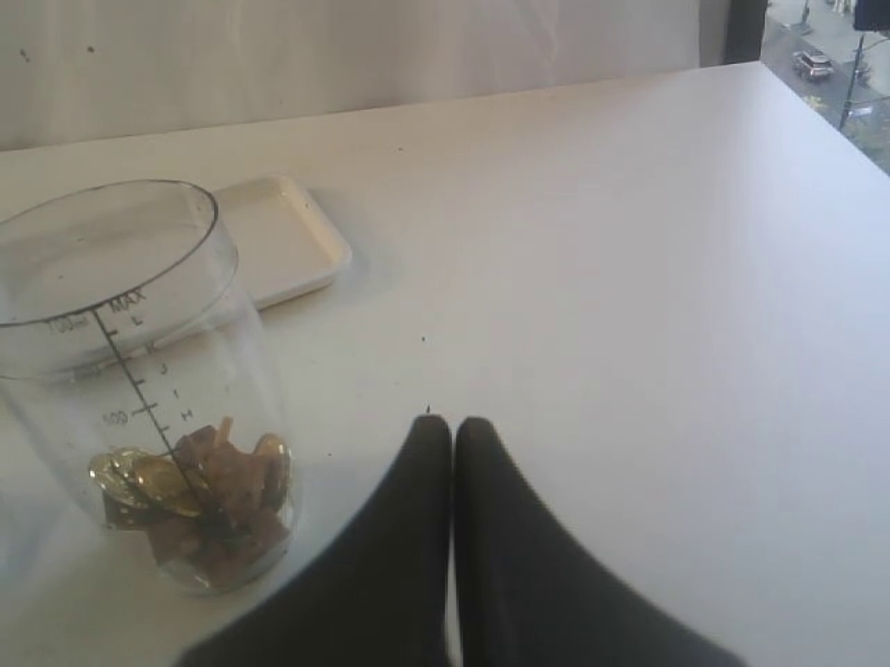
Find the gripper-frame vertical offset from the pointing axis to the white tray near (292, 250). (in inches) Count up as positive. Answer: -2.7
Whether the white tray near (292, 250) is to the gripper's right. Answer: No.
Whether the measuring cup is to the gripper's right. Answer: No.
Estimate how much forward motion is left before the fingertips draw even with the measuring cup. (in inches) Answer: 3.4
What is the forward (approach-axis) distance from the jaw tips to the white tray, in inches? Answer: 15.4
